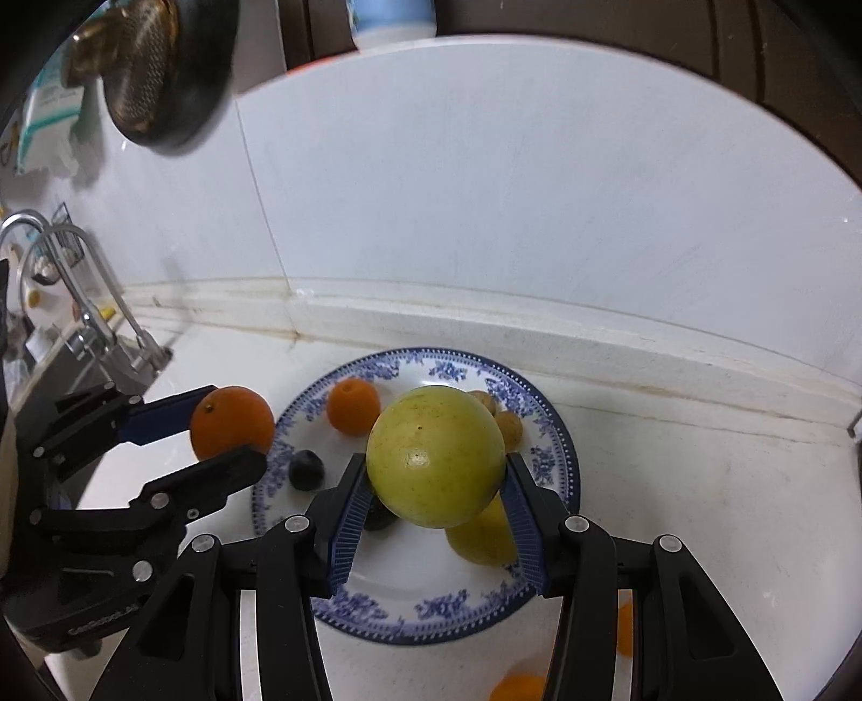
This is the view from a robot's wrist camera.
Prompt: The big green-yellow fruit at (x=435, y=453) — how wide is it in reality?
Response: 0.045 metres, roughly.

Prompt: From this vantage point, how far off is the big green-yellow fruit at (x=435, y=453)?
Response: It's roughly 0.096 metres from the lens.

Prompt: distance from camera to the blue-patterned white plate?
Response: 0.157 metres or so.

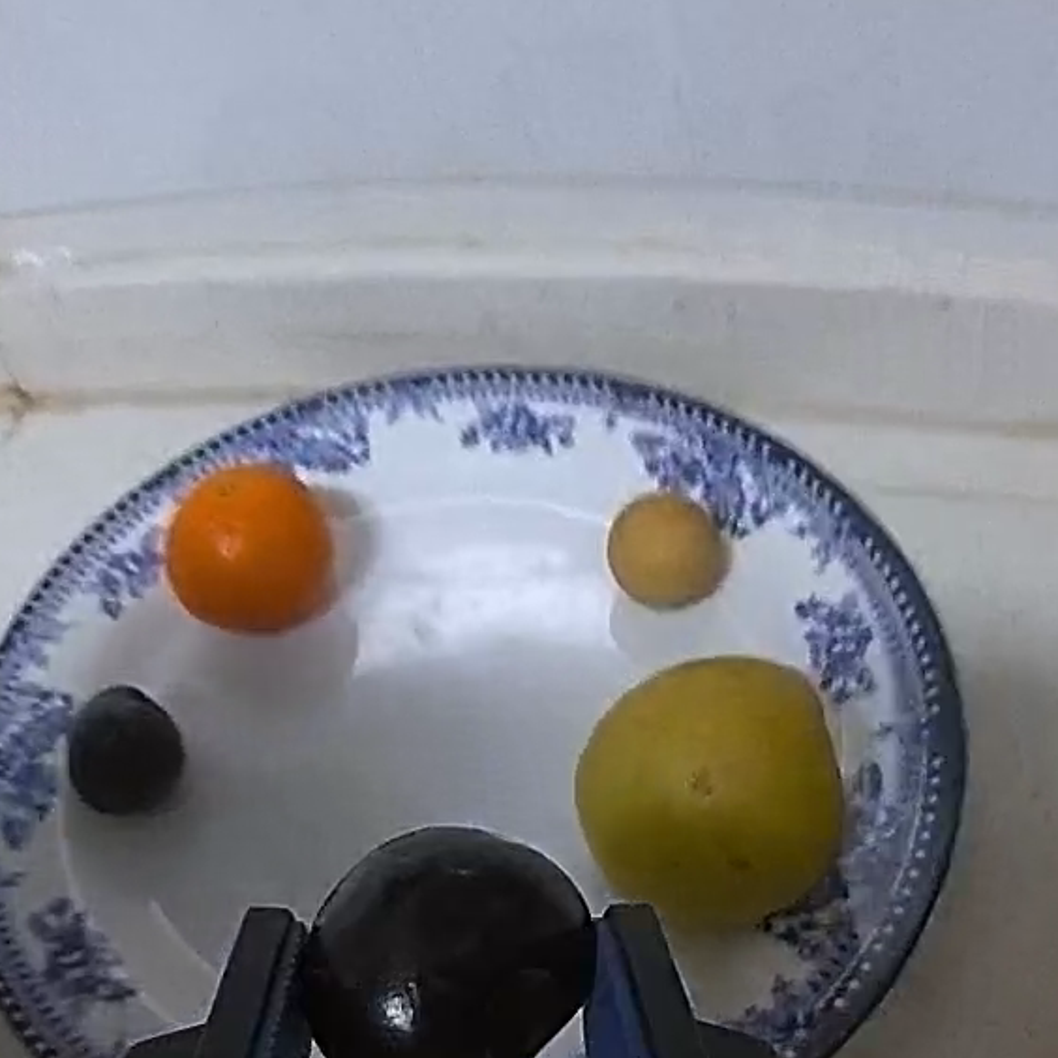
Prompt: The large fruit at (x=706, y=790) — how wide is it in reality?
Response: 0.045 metres, roughly.

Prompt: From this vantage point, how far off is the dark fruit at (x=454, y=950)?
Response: It's roughly 0.108 metres from the lens.

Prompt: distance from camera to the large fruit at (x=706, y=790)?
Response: 0.186 metres or so.

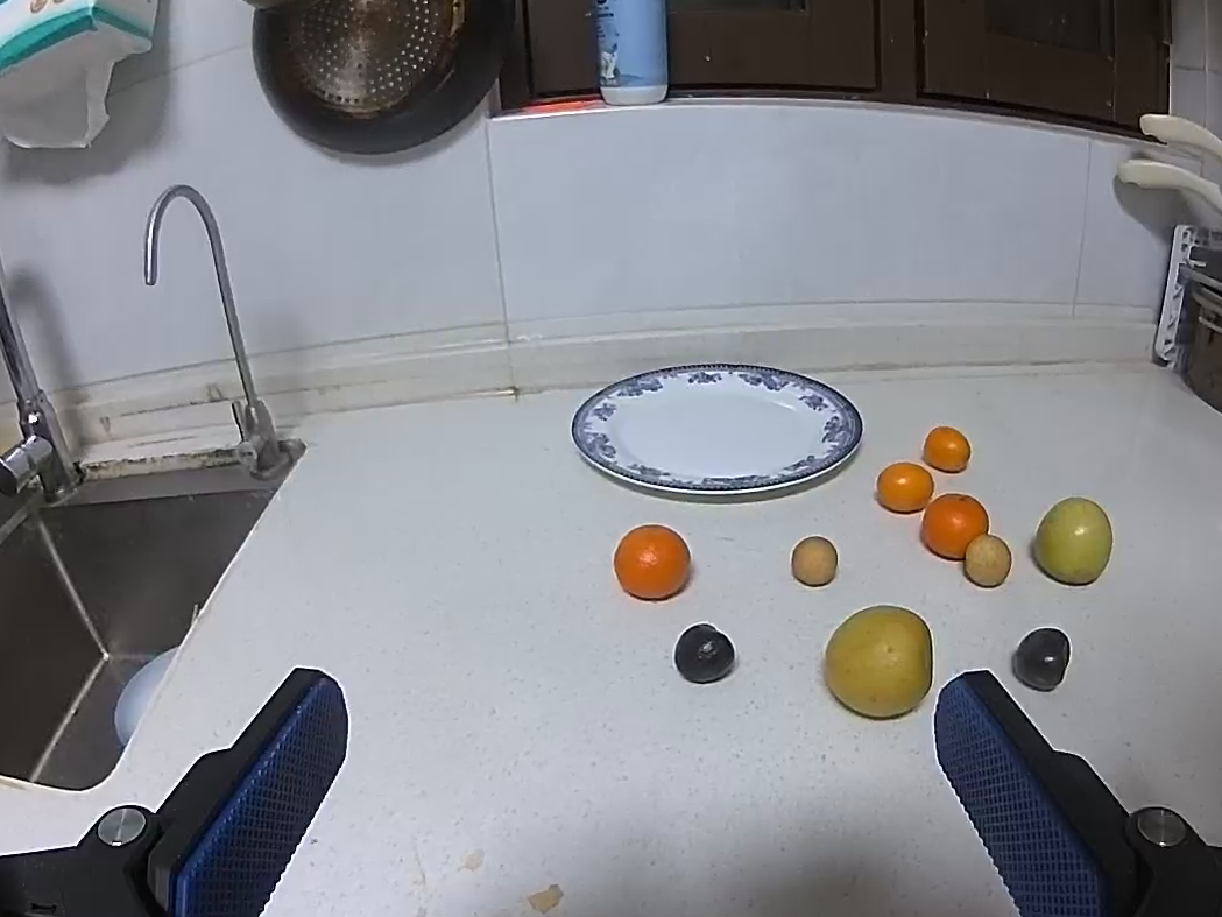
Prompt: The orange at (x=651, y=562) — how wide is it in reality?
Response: 0.040 metres, roughly.

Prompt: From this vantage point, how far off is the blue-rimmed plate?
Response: It's roughly 0.551 metres from the lens.

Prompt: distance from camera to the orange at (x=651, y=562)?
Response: 0.368 metres or so.

